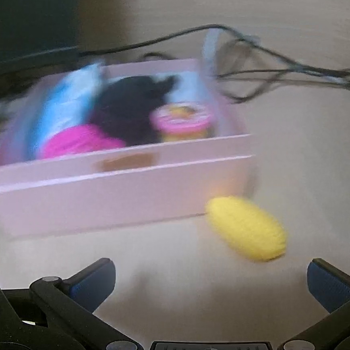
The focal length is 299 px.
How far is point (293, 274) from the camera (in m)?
0.19
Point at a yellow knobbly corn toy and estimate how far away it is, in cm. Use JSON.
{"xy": [248, 228], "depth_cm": 19.0}
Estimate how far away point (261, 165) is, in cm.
28.9
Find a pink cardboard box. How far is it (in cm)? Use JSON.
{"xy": [121, 188], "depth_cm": 19.6}
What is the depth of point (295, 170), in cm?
28.5
